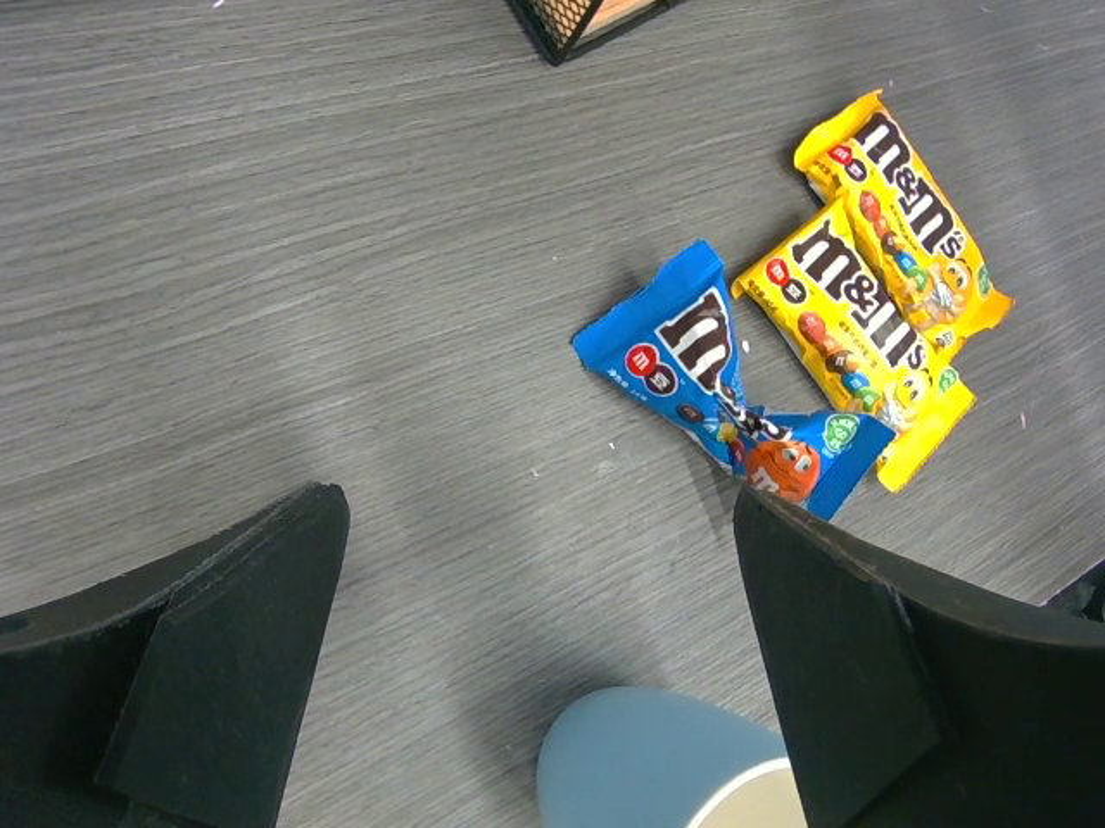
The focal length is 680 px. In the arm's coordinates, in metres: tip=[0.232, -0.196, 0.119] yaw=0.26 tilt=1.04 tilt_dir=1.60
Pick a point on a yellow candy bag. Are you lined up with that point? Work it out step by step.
Yellow candy bag: pixel (857, 159)
Where the gripper would land if lowered straight down: (437, 499)
Gap right in the picture ≈ 0.186 m
Gap up in the picture ≈ 0.154 m
Picture right, in the arm's axes = (cos(yaw), sin(yaw)) = (cos(0.26), sin(0.26)) = (0.966, 0.257)
Picture up, in the arm's axes = (-sin(yaw), cos(yaw)) = (-0.257, 0.966)
Move = gap right × picture right + gap up × picture up = 0.186 × (0.966, 0.257) + 0.154 × (-0.257, 0.966) = (0.140, 0.197) m
Goal = tip + move = (0.232, -0.196) + (0.140, 0.197) = (0.372, 0.001) m
Distance to move = √(0.140² + 0.197²) = 0.242 m
Lined up (within 0.02 m)? 0.242 ≥ 0.02, so no
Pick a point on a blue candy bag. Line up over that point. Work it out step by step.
Blue candy bag: pixel (665, 345)
Where the gripper would land if lowered straight down: (437, 499)
Gap right in the picture ≈ 0.078 m
Gap up in the picture ≈ 0.057 m
Picture right, in the arm's axes = (cos(yaw), sin(yaw)) = (cos(0.26), sin(0.26)) = (0.966, 0.257)
Picture up, in the arm's axes = (-sin(yaw), cos(yaw)) = (-0.257, 0.966)
Move = gap right × picture right + gap up × picture up = 0.078 × (0.966, 0.257) + 0.057 × (-0.257, 0.966) = (0.061, 0.075) m
Goal = tip + move = (0.232, -0.196) + (0.061, 0.075) = (0.293, -0.121) m
Distance to move = √(0.061² + 0.075²) = 0.097 m
Lined up to begin with (within 0.02 m)? 0.097 ≥ 0.02, so no
